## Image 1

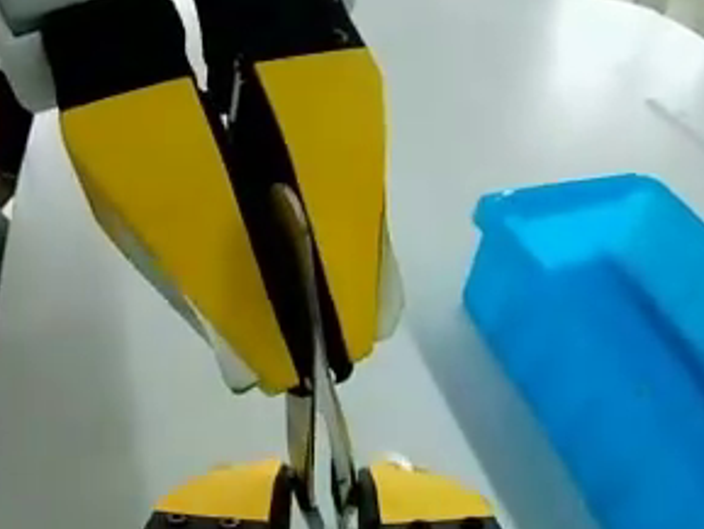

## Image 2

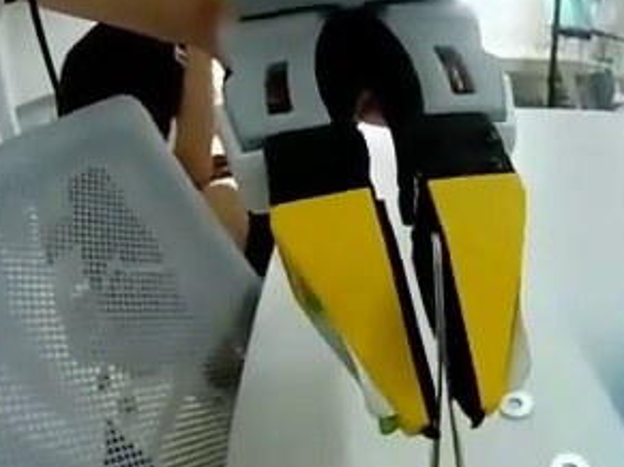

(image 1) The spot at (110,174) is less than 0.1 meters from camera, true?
yes

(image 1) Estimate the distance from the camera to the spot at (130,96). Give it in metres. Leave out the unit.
0.066

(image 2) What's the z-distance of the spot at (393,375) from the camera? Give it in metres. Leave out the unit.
0.074

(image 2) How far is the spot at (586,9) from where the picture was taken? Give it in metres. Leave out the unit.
1.480

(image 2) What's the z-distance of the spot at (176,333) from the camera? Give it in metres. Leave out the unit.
0.251

